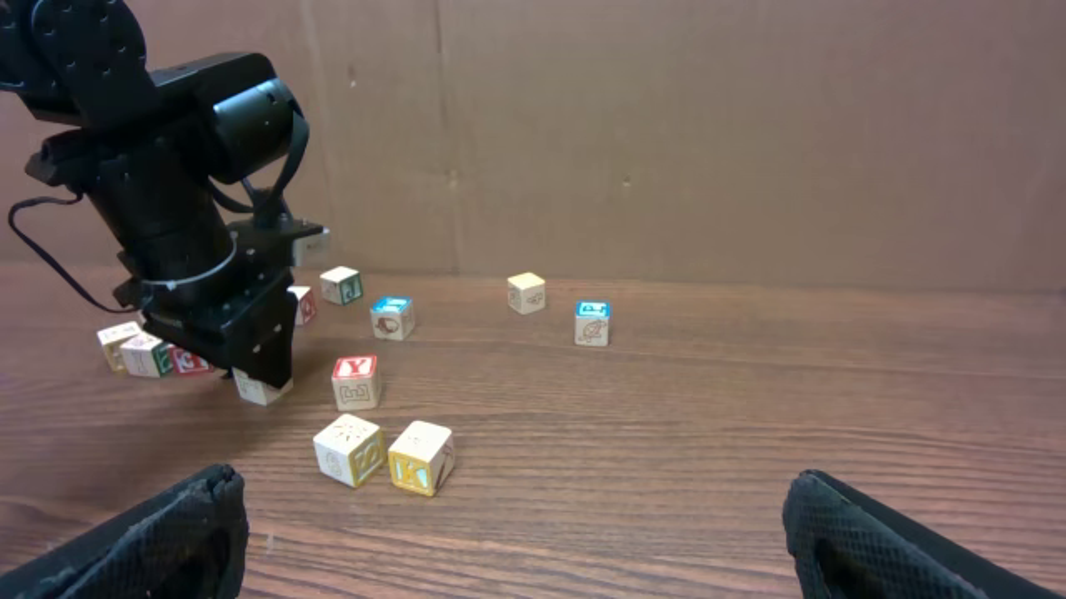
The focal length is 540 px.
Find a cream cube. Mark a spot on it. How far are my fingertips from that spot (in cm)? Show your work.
Where the fingertips would meet: at (527, 495), depth ≈ 9.5 cm
Cream cube: at (350, 441), depth ≈ 33.5 cm
Forward = object depth - fingertip depth = 33.5 - 9.5 = 24.0 cm
Right of the fingertips ≈ -11.0 cm
Down from the fingertips ≈ 5.5 cm
Distance = sqrt(forward^2 + right^2 + down^2) = sqrt(24.0^2 + (-11.0)^2 + 5.5^2) = 27.0 cm
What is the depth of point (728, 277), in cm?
61.4
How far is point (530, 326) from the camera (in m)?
0.529
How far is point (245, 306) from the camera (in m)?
0.342
